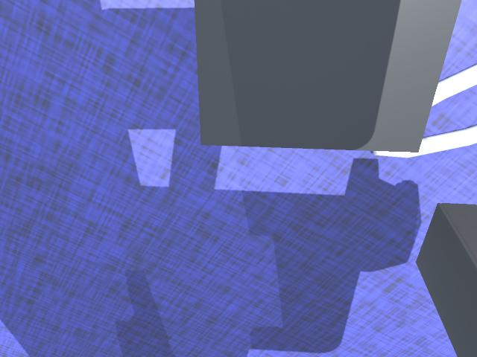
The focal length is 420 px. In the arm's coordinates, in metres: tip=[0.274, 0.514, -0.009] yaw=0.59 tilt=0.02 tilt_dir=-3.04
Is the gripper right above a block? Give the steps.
Block: pixel (320, 71)
Going straight down, the gripper lands at: (222, 109)
Offset right in the image ≈ 0.025 m
Offset up in the image ≈ 0.032 m
Image right, in the arm's axes = (cos(yaw), sin(yaw)) = (cos(0.59), sin(0.59)) = (0.831, 0.556)
Image up, in the arm's axes = (-sin(yaw), cos(yaw)) = (-0.556, 0.831)
Move = offset right × image right + offset up × image up = 0.025 × (0.831, 0.556) + 0.032 × (-0.556, 0.831) = (0.003, 0.040) m
Target = tip + move = (0.274, 0.514) + (0.003, 0.040) = (0.277, 0.554) m
Length of the move = √(0.003² + 0.040²) = 0.040 m
Lined up (within 0.02 m)? 0.040 ≥ 0.02, so no
